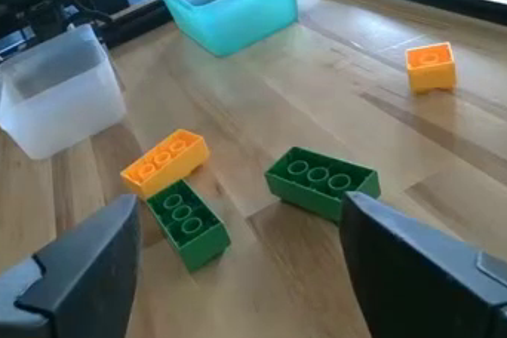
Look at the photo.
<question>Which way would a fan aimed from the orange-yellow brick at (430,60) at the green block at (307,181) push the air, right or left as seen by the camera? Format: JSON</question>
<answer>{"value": "left"}</answer>
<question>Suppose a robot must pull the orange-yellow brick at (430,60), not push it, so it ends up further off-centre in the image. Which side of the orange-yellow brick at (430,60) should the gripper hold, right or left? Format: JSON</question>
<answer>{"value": "right"}</answer>
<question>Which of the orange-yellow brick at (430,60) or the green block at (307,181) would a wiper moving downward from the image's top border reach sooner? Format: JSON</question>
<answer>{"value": "the orange-yellow brick"}</answer>
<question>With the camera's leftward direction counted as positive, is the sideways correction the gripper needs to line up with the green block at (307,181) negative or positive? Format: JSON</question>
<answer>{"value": "negative"}</answer>
